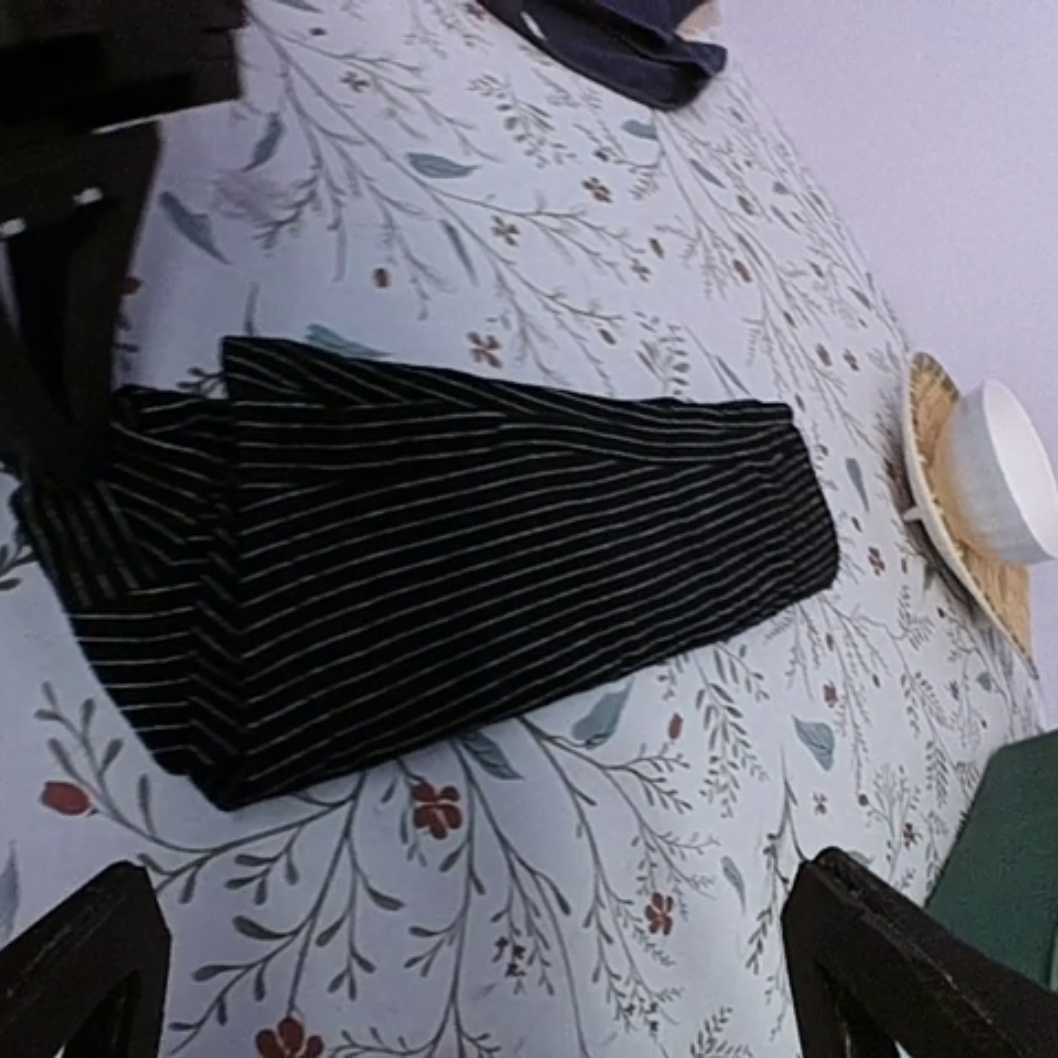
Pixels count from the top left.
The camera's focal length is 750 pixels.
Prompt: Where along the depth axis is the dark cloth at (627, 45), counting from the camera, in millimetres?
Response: Estimated at 398 mm.

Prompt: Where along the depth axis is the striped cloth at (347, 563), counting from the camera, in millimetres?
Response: Estimated at 178 mm.

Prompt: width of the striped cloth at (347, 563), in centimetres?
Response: Something like 10.1 cm.

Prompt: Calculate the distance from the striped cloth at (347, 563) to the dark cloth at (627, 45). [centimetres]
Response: Around 40.1 cm, point to point.

